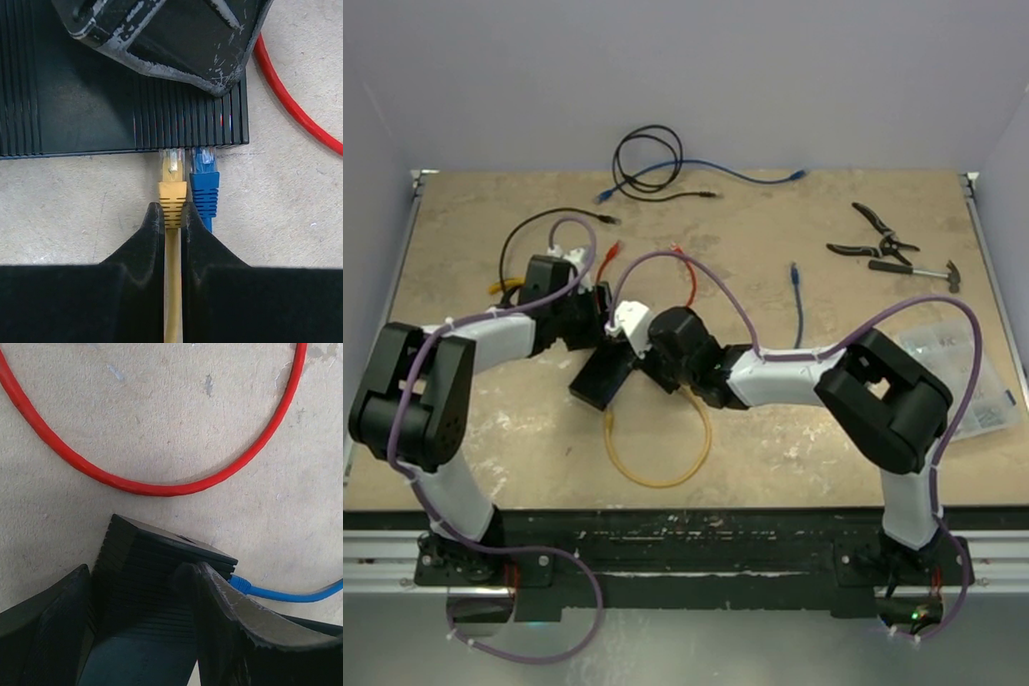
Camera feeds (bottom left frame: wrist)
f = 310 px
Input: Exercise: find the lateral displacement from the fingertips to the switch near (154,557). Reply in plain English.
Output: Taken left-right from the claw, the switch near (154,557) is located 0.2 in to the right.
